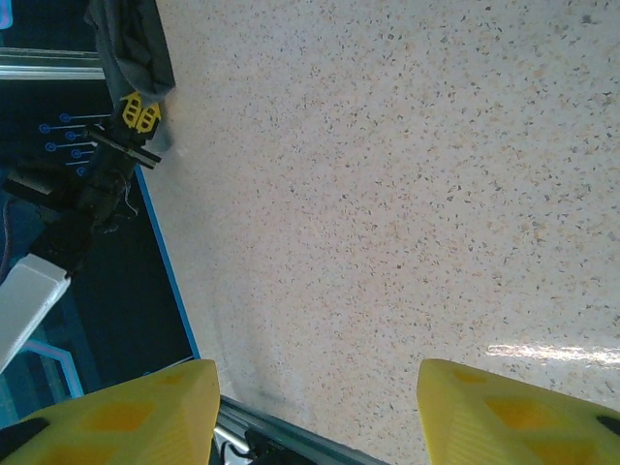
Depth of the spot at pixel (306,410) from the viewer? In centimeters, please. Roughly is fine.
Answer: It's about 46cm away.
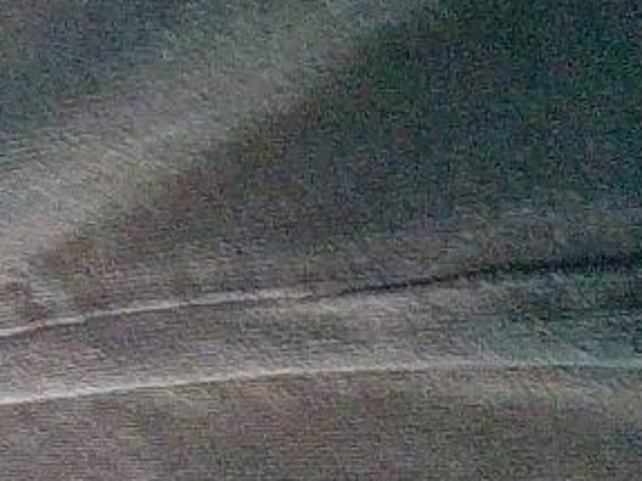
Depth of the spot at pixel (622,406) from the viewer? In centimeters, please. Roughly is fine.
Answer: It's about 12cm away.
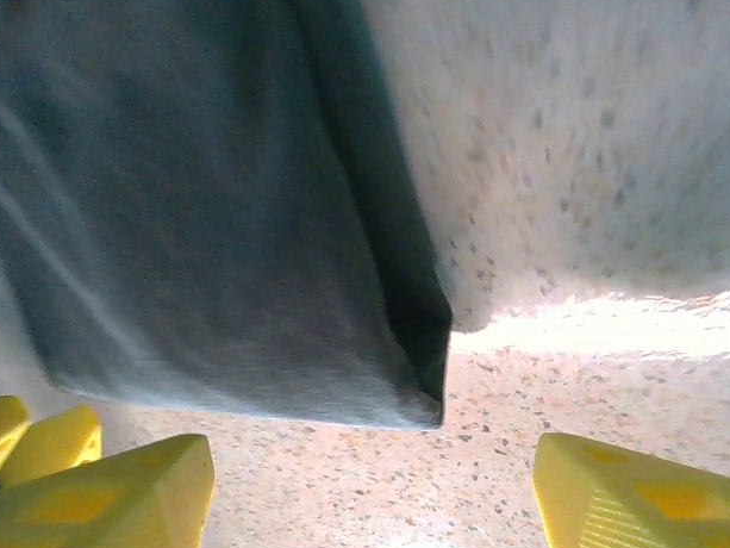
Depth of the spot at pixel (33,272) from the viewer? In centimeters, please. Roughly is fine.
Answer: It's about 18cm away.
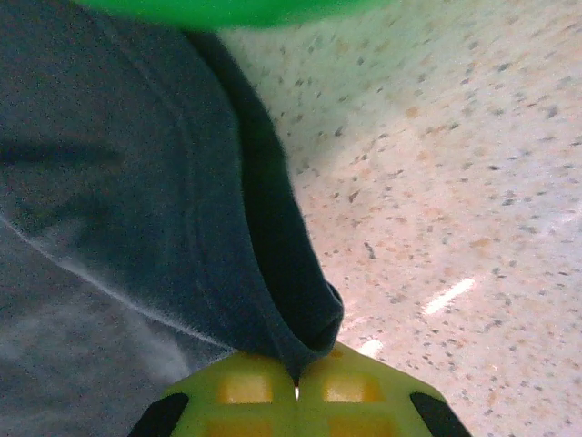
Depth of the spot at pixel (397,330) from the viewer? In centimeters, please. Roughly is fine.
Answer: It's about 16cm away.
